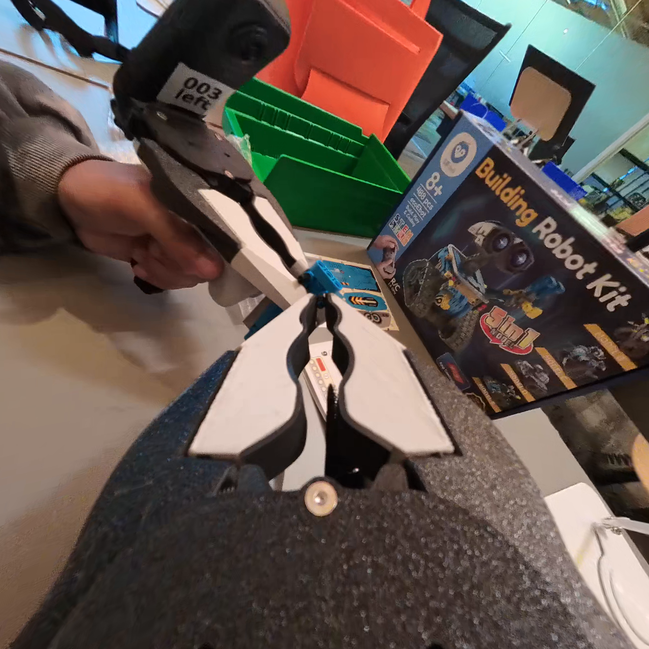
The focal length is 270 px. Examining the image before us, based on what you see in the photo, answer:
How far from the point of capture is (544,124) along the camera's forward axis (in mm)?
1464

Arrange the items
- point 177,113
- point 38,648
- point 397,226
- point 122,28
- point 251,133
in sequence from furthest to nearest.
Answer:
1. point 122,28
2. point 251,133
3. point 397,226
4. point 177,113
5. point 38,648

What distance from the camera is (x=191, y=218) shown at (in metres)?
0.145

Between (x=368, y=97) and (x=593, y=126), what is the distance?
13.155 ft

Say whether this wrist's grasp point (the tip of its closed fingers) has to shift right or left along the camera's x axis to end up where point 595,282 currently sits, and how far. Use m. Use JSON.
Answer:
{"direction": "right", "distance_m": 0.245}

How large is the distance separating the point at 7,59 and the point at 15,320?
0.388 meters

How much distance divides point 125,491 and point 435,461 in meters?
0.067

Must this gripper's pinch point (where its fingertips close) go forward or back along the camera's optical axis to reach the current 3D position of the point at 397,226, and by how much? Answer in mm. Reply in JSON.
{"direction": "forward", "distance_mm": 270}

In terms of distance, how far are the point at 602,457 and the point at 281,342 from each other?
85.64 inches

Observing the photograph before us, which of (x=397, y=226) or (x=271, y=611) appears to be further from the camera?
(x=397, y=226)

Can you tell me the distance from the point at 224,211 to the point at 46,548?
0.210 metres

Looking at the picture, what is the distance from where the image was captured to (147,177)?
17.3cm

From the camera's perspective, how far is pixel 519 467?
60 mm

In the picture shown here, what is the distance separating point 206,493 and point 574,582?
6.6cm

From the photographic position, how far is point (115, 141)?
33.8 cm

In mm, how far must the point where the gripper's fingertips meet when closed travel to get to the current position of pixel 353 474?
169

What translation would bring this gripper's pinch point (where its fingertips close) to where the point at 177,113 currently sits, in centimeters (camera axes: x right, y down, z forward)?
(-9.1, -11.7, 1.8)

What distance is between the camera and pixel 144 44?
0.146 metres

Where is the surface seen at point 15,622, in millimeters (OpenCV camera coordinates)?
(-150, 145, 132)

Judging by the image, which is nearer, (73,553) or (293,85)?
(73,553)

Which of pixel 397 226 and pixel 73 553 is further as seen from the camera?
pixel 397 226

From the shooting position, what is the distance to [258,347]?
0.316ft

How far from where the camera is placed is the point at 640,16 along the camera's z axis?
2.683 m

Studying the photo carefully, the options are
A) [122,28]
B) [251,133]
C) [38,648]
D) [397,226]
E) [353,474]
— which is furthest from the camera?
[122,28]

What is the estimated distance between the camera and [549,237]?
0.268m

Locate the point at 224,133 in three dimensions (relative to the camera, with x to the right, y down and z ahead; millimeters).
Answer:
(-175, -334, 477)

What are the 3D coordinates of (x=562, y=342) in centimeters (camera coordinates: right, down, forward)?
(23.7, 1.8, 27.1)
